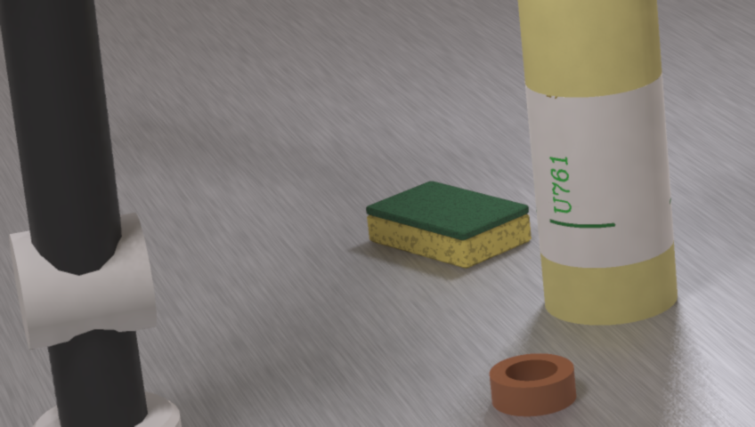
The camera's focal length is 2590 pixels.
What's the distance to pixel x=52, y=289 from the camera position? Use metres. Return JSON.

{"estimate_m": 1.47}

Report the depth value at the sponge at x=449, y=223. Use metres. Return JSON.

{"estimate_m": 1.81}

I'd like to know the distance between the sponge at x=449, y=223 and pixel x=732, y=175. Use metres. Return JSON.

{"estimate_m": 0.24}

So how far away from us is pixel x=660, y=116 in this picture? Use metres. Return JSON.

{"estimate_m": 1.65}

Pixel x=732, y=175 or pixel x=630, y=261: which one is nearer the camera? Return JSON.

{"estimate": "pixel x=630, y=261"}

